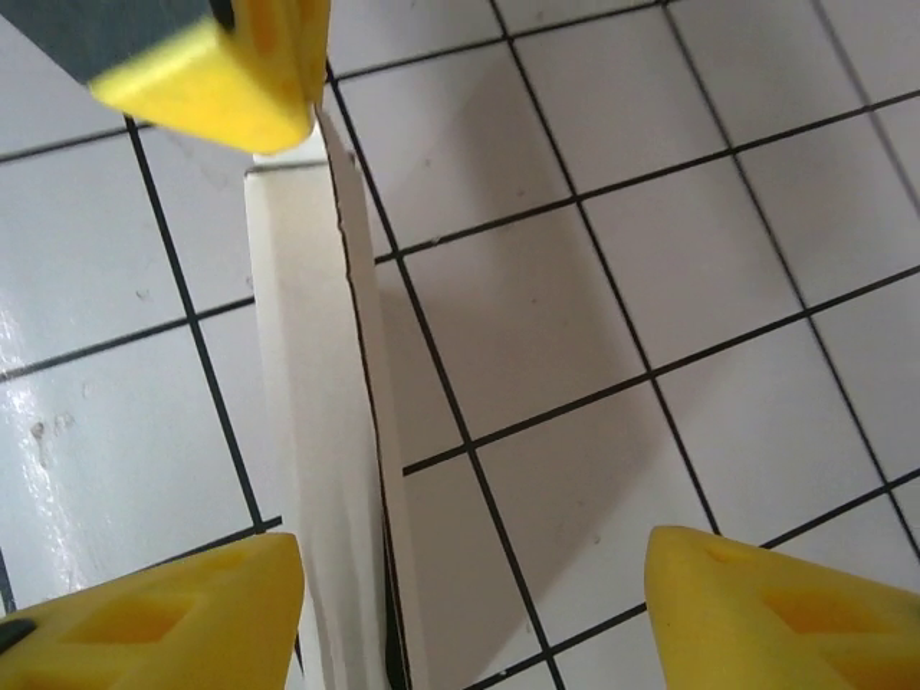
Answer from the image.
### sideways move needed to align with the white thin-cardboard paper box at x=318, y=301?
It comes to 3.3 centimetres left.

### If I want the jaws centered on the white thin-cardboard paper box at x=318, y=301 vertically in the wrist view, how far up or down do I go?
I'd say 2.7 centimetres up.

### how far in front of the tool tip is the white thin-cardboard paper box at x=318, y=301, along the approach
Around 4.7 centimetres to go.

